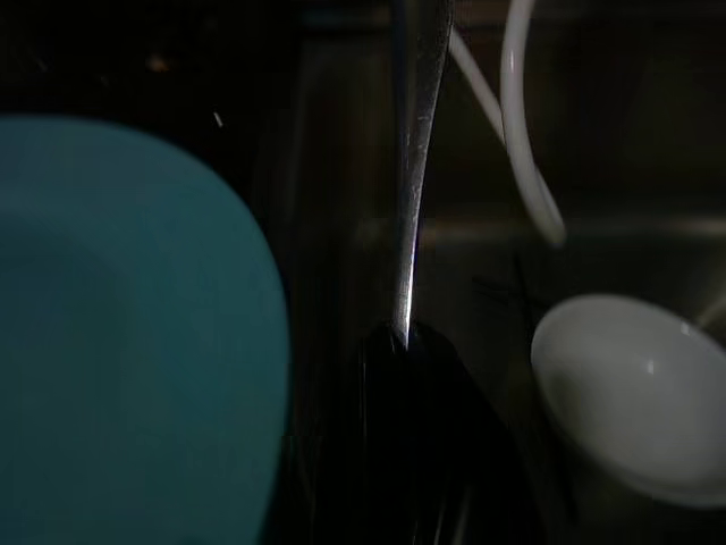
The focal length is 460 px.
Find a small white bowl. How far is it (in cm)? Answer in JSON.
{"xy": [629, 392], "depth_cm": 33.7}
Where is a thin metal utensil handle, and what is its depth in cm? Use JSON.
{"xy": [419, 148], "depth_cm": 9.6}
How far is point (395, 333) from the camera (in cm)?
9.2
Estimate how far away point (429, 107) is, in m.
0.098
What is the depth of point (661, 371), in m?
0.341
